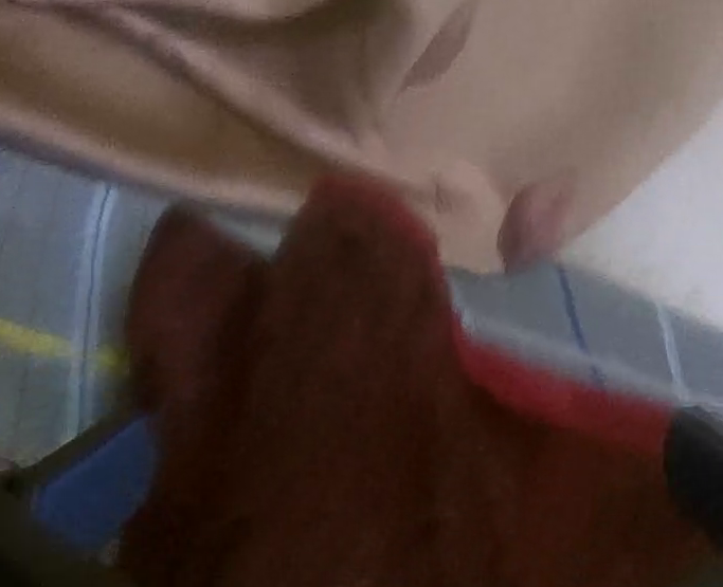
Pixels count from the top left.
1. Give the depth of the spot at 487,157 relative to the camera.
503 millimeters
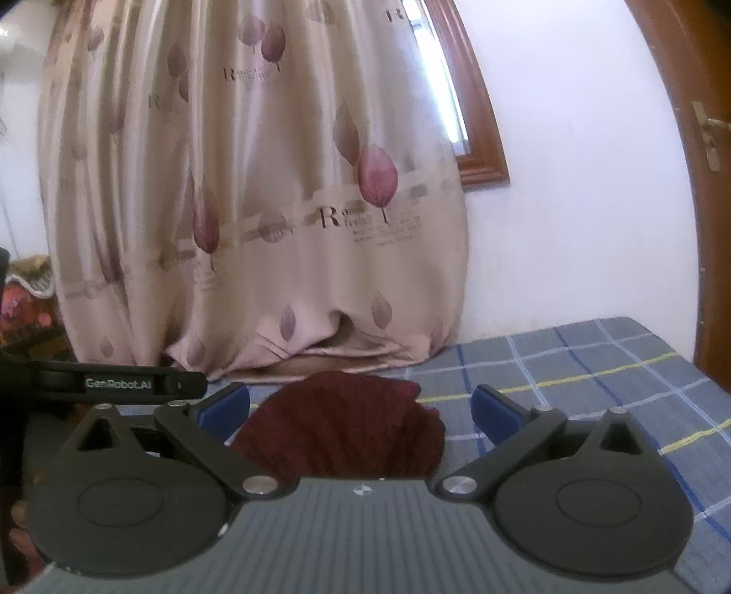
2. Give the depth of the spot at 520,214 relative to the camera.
616 millimeters
